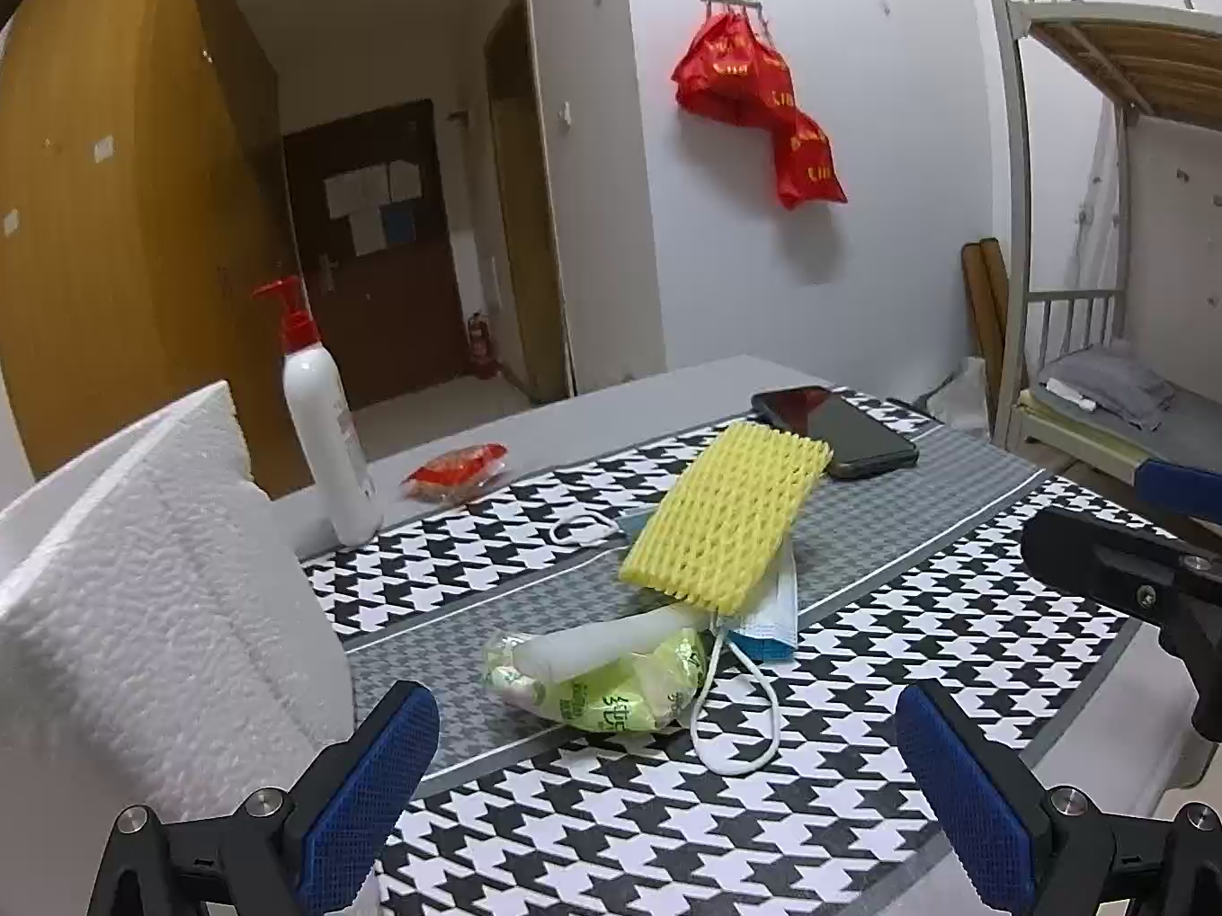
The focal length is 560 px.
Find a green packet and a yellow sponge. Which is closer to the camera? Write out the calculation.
Green packet: pixel (633, 693), depth ≈ 20.2 cm
Yellow sponge: pixel (713, 535), depth ≈ 25.4 cm
Compare the depths: 20.2 < 25.4
Closer: green packet
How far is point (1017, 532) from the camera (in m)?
0.299
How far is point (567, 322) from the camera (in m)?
2.045
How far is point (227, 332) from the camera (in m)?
1.351
